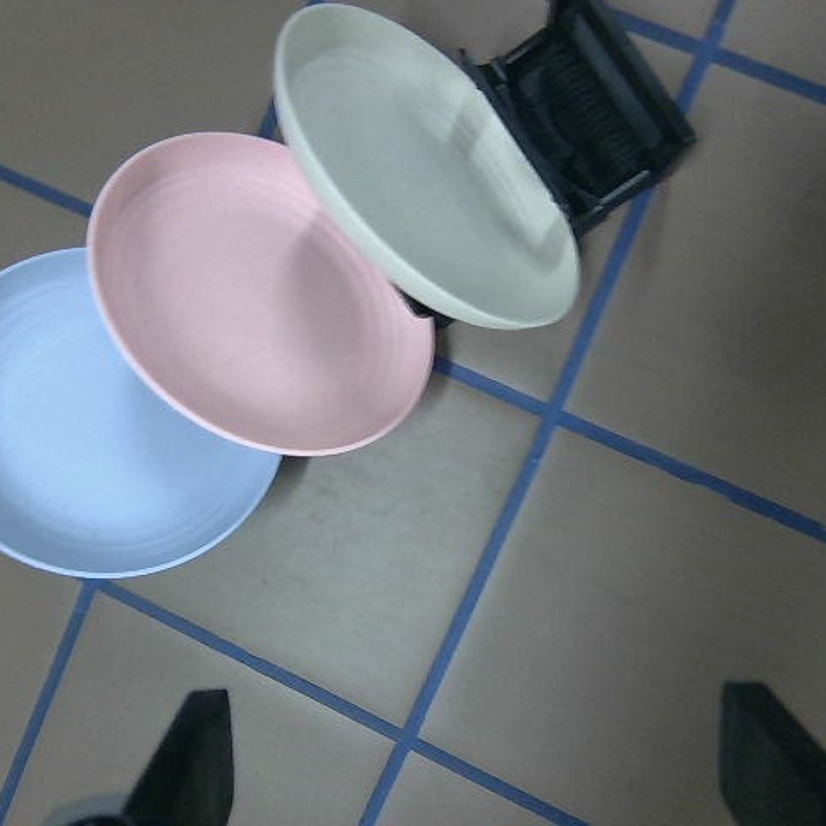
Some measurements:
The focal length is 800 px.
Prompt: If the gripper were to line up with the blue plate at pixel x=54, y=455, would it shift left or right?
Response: left

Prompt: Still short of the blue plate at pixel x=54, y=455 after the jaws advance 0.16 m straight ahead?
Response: yep

